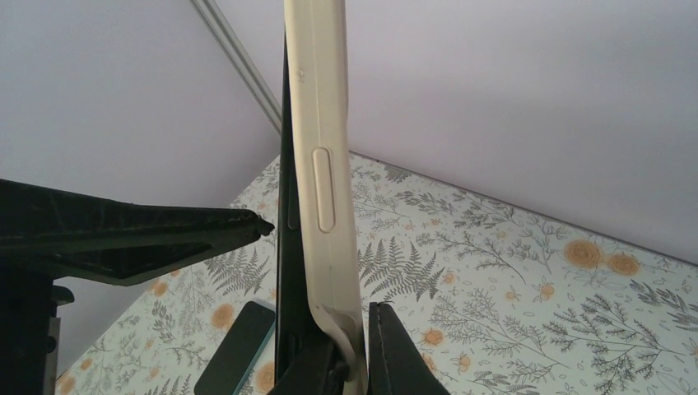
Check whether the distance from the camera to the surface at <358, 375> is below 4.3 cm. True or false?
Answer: false
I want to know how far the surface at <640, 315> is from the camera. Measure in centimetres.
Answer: 37.0
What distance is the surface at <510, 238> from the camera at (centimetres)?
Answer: 47.8
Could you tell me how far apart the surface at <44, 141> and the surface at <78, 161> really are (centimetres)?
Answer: 5.2
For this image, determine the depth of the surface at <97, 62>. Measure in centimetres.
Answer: 56.0
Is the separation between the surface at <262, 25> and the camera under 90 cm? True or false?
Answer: true
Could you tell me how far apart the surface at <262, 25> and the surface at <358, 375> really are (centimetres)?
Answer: 62.6
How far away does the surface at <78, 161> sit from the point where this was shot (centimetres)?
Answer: 58.6
